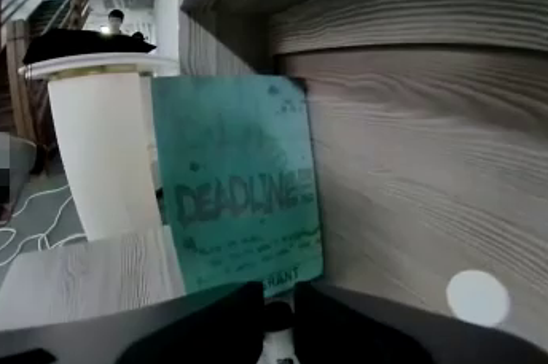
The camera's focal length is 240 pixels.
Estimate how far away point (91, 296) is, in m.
0.24
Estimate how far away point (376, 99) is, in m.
0.19
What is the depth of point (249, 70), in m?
0.31
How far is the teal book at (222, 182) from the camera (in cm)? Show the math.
Physical size ≈ 16.7 cm
Endpoints: (161, 189), (315, 173)
Size in the image = √((315 - 161)² + (189 - 173)²) = 155 px
Depth = focal length · physical size / size in the image = 240 · 16.7 / 155 = 25.9 cm
